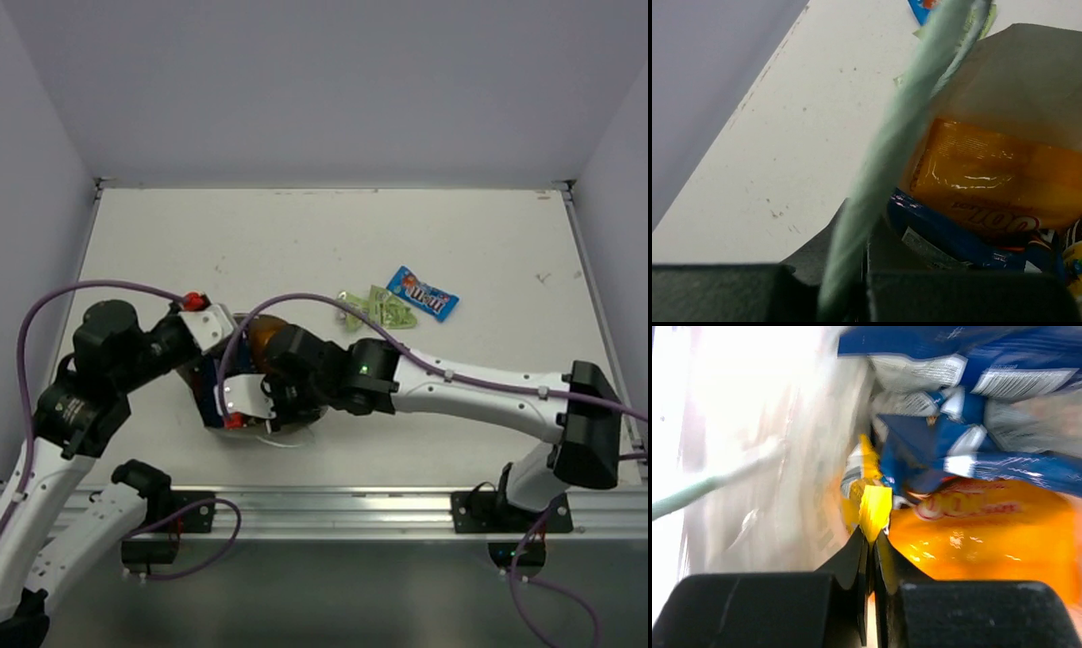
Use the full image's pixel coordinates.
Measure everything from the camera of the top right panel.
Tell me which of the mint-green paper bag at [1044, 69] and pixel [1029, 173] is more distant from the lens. I think pixel [1029, 173].
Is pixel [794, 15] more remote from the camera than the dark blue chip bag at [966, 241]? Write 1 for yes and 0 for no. 1
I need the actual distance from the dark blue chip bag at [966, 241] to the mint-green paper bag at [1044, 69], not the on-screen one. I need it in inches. About 3.9 inches apart.
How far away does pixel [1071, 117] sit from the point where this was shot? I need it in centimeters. About 18.3 centimeters from the camera.
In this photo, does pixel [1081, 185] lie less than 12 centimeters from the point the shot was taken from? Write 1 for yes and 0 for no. 0
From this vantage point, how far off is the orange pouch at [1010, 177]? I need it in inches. I'd estimate 8.6 inches.
